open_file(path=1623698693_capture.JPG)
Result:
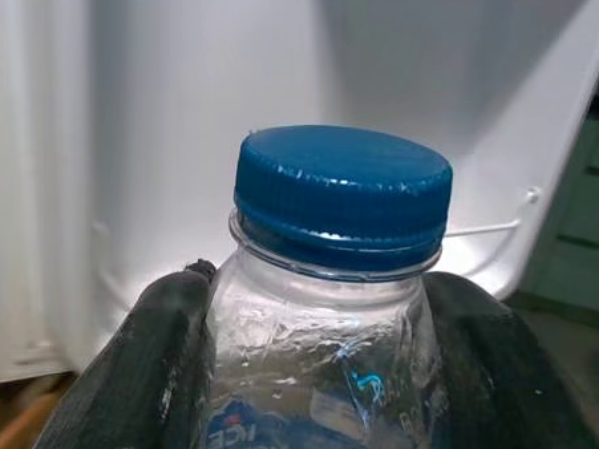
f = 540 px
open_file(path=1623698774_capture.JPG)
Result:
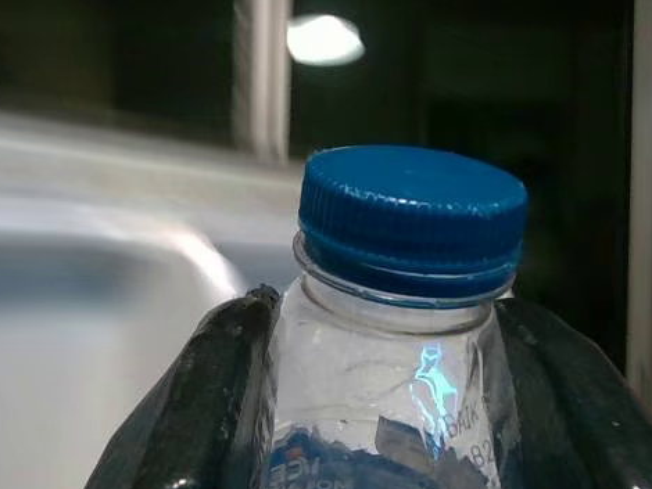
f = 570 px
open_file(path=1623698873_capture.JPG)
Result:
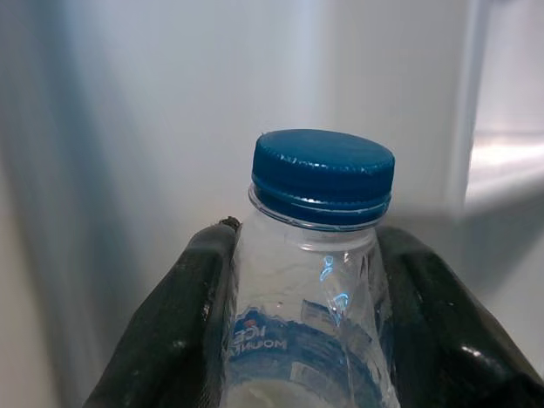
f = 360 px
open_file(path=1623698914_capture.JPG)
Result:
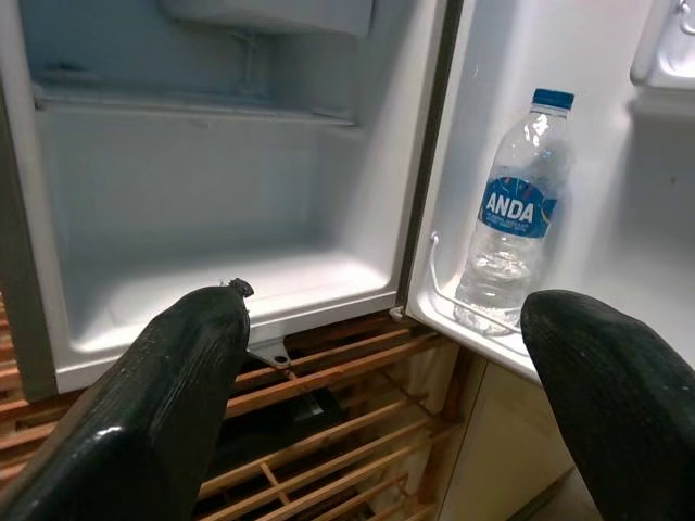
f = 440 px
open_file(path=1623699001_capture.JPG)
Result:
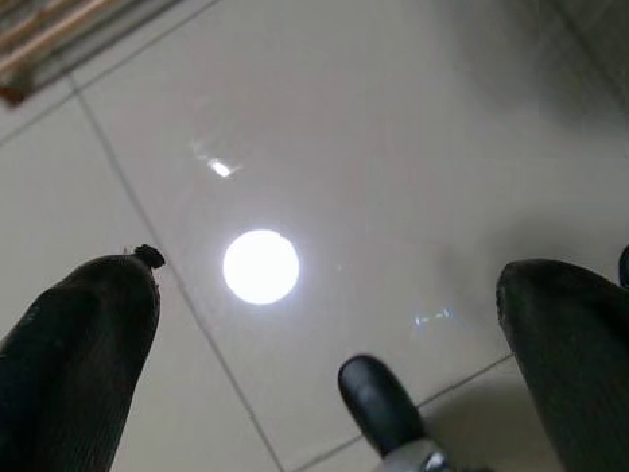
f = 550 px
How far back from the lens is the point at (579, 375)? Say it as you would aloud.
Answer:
Eight centimetres
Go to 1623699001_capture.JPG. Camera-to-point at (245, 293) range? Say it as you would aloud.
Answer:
Sixty-nine centimetres
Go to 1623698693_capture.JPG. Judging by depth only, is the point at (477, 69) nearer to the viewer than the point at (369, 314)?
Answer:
No
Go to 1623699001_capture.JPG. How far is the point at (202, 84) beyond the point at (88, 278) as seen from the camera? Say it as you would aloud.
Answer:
Sixty-three centimetres
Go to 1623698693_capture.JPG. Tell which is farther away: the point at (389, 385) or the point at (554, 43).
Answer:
The point at (554, 43)
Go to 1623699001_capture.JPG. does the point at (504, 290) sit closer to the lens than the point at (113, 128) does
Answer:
Yes
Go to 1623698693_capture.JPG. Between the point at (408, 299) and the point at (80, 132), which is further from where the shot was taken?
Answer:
The point at (80, 132)
